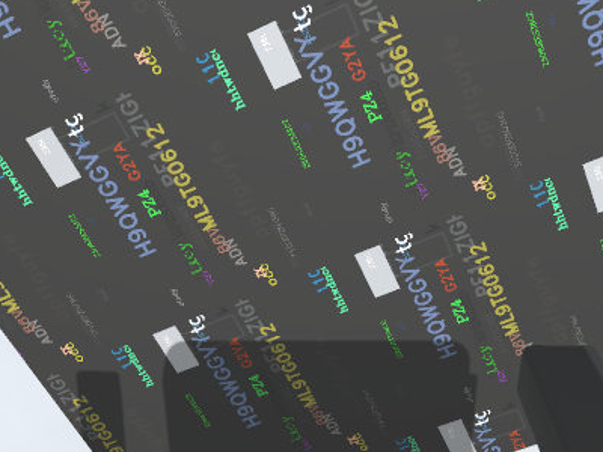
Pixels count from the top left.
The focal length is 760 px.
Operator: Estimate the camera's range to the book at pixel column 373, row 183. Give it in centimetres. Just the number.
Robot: 15.6
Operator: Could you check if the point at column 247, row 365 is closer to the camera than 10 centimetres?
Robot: no
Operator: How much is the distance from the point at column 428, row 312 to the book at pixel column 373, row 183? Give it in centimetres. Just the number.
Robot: 3.3
